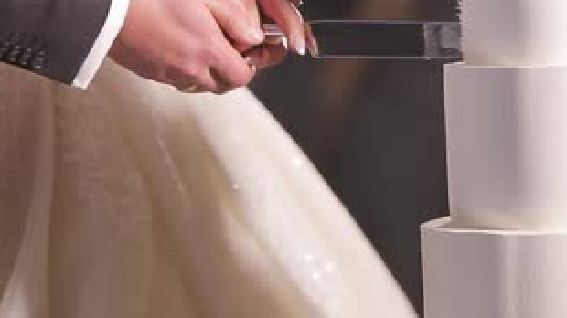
[request] Find the distance between the shirt cuff @ (110,21) and the cake knife @ (377,39). Use feet. Number only.
[reply] 0.8
[request] What's the length of the vector from the surface at (267,11) to the surface at (117,11) in feet? Number only.
[reply] 0.7
[request] Give me the direct distance from the surface at (165,59) to the surface at (244,143). Use feet. Number only.
[reply] 0.7
[request] Need depth of the shirt cuff @ (110,21) from the camera. Use feet. Number only.
[reply] 6.1
[request] Tell me the distance from the viewpoint to the cake knife @ (377,39). Use feet. Number only.
[reply] 6.5
